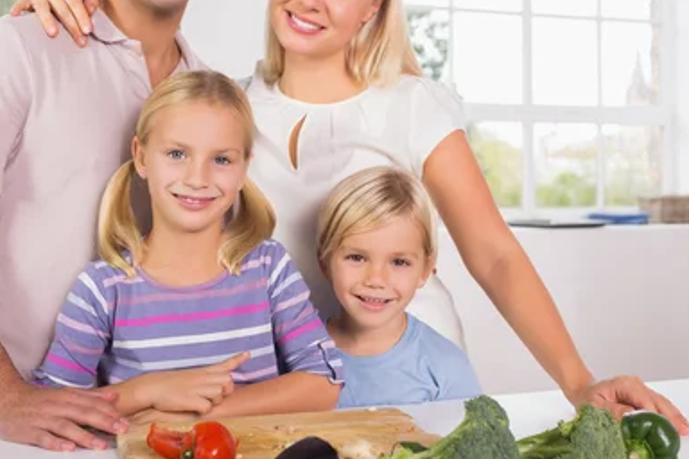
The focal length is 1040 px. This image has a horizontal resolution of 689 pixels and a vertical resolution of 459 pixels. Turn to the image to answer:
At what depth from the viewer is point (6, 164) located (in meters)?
1.84

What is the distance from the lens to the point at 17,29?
186 centimetres

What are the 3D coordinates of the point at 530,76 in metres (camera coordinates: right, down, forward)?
(0.89, -0.74, 4.96)

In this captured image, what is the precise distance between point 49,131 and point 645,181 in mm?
3968

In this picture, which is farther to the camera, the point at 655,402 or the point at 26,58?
the point at 26,58

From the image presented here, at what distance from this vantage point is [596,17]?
5.13m

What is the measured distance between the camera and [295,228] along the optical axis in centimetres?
208

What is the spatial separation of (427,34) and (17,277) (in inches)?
126

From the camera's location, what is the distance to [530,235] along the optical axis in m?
4.25

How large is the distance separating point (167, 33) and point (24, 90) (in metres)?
0.35

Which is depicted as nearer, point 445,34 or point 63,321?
point 63,321

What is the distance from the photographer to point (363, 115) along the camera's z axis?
6.92ft

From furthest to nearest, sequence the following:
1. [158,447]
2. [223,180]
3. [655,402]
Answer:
1. [223,180]
2. [655,402]
3. [158,447]

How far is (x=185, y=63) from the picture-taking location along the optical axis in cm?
215

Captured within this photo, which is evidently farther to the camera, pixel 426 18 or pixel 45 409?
pixel 426 18

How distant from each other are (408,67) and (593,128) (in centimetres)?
313

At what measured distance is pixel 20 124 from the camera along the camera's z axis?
1842mm

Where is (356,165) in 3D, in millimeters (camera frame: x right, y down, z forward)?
(24, -129, 2103)

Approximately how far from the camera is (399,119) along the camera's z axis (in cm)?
212

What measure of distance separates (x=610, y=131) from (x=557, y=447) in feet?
13.9

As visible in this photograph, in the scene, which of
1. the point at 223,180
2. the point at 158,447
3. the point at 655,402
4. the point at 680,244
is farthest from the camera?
the point at 680,244

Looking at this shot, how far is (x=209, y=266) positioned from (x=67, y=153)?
0.34m

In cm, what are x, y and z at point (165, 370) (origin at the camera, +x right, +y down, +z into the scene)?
(-30, 24, 175)
